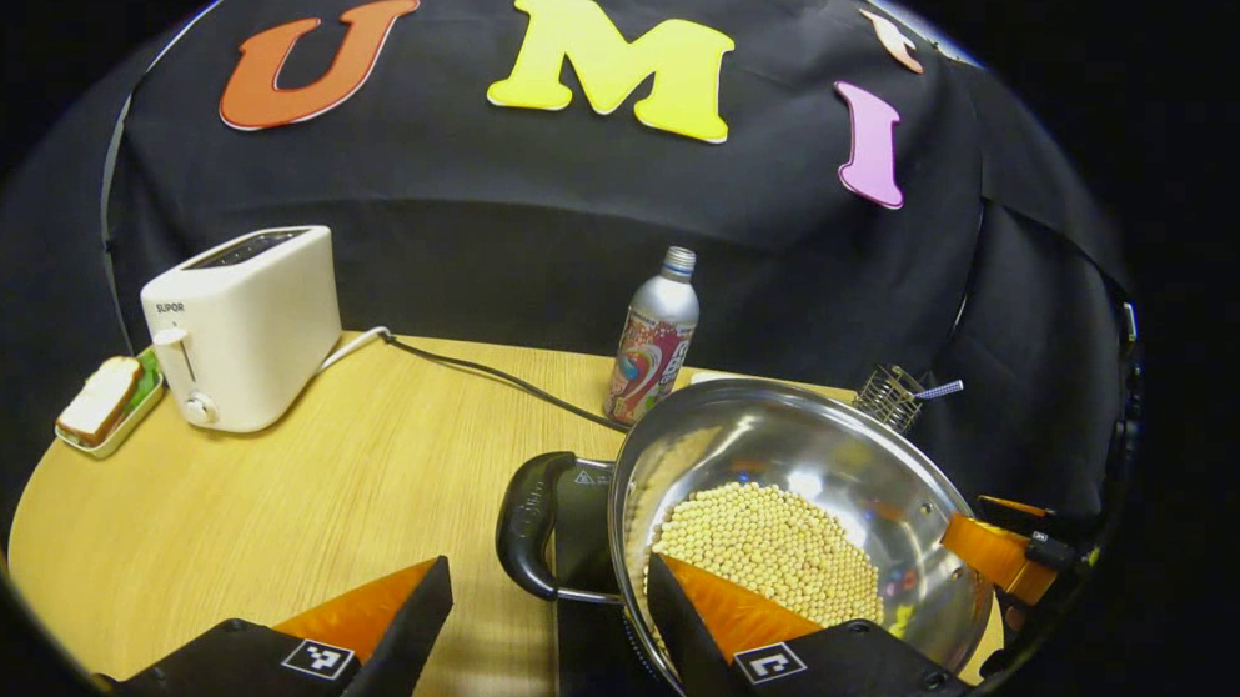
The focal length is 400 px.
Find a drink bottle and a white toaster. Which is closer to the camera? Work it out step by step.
Drink bottle: at (656, 344), depth ≈ 31.9 cm
White toaster: at (247, 324), depth ≈ 22.9 cm
Depths: 22.9 < 31.9
Closer to the camera: white toaster
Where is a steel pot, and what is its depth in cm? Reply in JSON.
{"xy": [804, 432], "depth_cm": 24.8}
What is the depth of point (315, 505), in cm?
23.7
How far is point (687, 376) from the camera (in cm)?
46.0
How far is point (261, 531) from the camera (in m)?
0.204
